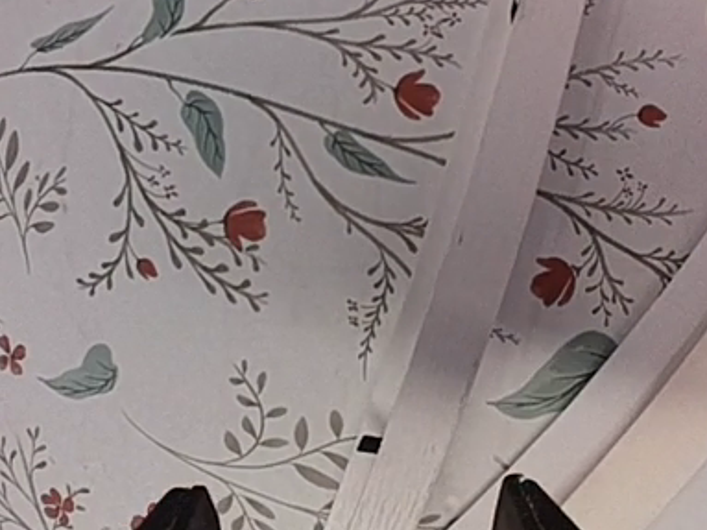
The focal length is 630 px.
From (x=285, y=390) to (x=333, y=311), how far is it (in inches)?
0.96

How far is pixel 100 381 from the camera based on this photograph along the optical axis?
0.549 feet

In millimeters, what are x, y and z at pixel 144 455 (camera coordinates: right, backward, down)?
(-58, -167, 55)

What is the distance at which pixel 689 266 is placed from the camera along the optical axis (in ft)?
0.454

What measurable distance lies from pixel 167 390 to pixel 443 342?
0.251 feet

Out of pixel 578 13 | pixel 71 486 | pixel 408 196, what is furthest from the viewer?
pixel 71 486

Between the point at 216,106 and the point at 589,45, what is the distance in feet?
0.313

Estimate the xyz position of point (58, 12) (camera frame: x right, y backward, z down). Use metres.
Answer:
(-0.088, -0.162, -0.073)

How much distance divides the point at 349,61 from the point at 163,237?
0.066 meters

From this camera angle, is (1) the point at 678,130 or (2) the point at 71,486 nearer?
(1) the point at 678,130

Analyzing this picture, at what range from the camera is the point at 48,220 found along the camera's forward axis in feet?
0.547

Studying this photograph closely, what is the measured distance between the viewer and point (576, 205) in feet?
0.469

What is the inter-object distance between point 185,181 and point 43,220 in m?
0.048

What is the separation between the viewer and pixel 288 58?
0.152m

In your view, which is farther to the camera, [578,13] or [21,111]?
[21,111]

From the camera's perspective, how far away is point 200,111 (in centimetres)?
15.7

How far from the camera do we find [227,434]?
0.531 feet

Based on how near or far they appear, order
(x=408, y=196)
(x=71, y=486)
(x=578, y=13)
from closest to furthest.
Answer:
(x=578, y=13) → (x=408, y=196) → (x=71, y=486)

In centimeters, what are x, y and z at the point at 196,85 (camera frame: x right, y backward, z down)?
(-4.1, -15.6, -4.6)

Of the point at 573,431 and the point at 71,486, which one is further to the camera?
the point at 71,486

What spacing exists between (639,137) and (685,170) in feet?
0.048

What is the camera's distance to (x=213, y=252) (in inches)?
6.25

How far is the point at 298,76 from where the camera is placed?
152 millimetres
